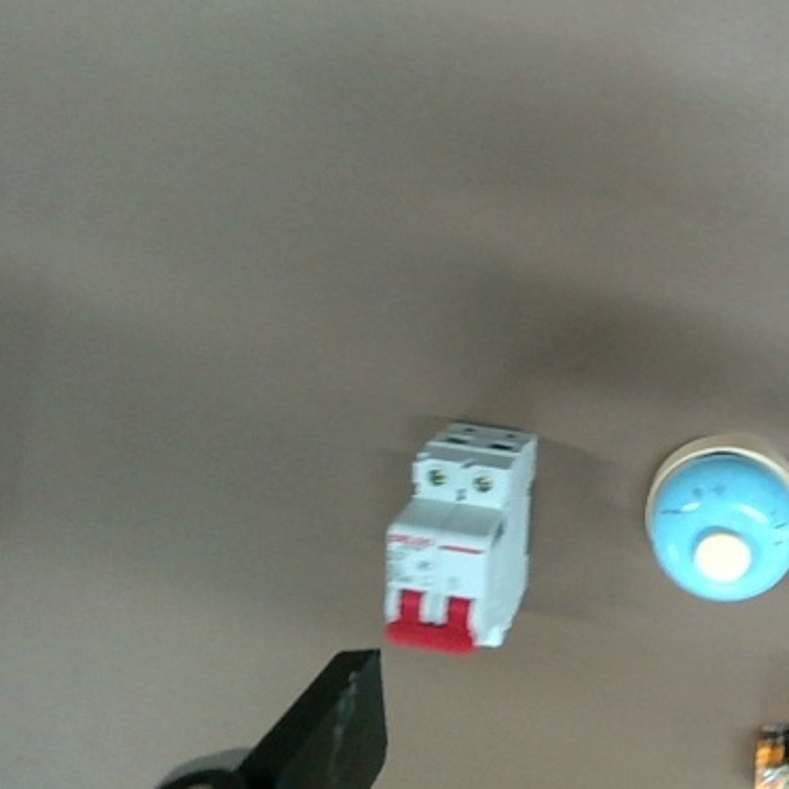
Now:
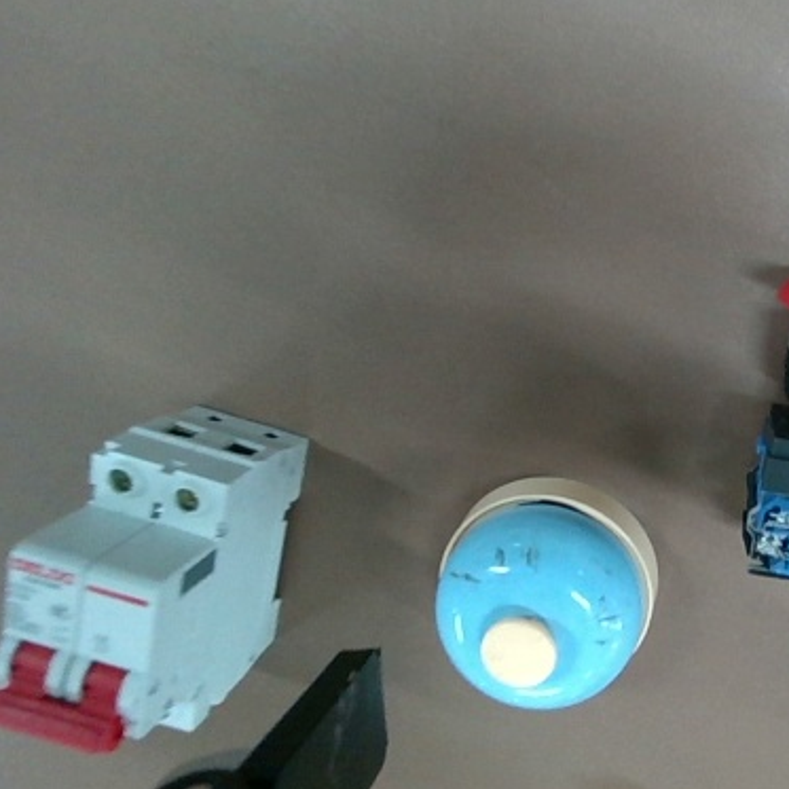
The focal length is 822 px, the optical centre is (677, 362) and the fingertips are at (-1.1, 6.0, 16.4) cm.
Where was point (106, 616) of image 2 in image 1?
[455, 564]
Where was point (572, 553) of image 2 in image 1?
[746, 484]
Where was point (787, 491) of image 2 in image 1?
out of view
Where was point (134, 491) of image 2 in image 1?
[446, 483]
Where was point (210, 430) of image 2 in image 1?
[474, 437]
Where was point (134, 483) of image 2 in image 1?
[446, 477]
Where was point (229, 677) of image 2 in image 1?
[511, 610]
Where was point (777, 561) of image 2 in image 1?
out of view
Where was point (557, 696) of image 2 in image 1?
[751, 586]
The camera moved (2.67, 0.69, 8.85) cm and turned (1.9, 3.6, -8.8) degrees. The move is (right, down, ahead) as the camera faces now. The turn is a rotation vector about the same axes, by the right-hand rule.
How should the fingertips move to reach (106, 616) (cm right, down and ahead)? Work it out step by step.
Same point in image 1: (455, 564)
Lens distortion: small
With the camera's turn undone = (455, 564) rotated by (-1.9, -3.6, 8.8) degrees = (365, 556)
Shift in x = 365 - 106 = 259 px
Pixels from centre = 365 - 677 = -312 px
Depth = (focal length × move right - pixels from centre × move ahead) / shift = (822 × 2.67 - (-312) × 8.85) / 259 = (2194.74 - (-2761.2)) / 259 = 4955.94 / 259 = 19.1 cm
Right of the camera ≈ -13.4 cm
Down from the camera ≈ 6.0 cm
From the fingertips = (right, down, depth) - fingertips = (-13.4, 6.0, 19.1) - (-1.1, 6.0, 16.4) = (-12.3, 0.0, 2.7) cm
Between the fingers? no
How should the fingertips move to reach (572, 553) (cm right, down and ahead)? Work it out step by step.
Same point in image 1: (746, 484)
Lens distortion: small
With the camera's turn undone = (746, 484) rotated by (-1.9, -3.6, 8.8) degrees = (673, 517)
Shift in x = 673 - 572 = 101 px
Pixels from centre = 673 - 677 = -4 px
Depth = (focal length × move right - pixels from centre × move ahead) / shift = (822 × 2.67 - (-4) × 8.85) / 101 = (2194.74 - (-35.4)) / 101 = 2230.14 / 101 = 22.1 cm
Right of the camera = (x - centre x) × depth / focal length = (572 - 677) × 22.1 / 822 = -2.8 cm
Down from the camera = (y - centre y) × depth / focal length = (553 - 362) × 22.1 / 822 = 5.1 cm
From the fingertips = (right, down, depth) - fingertips = (-2.8, 5.1, 22.1) - (-1.1, 6.0, 16.4) = (-1.7, -0.9, 5.7) cm
Between the fingers? no
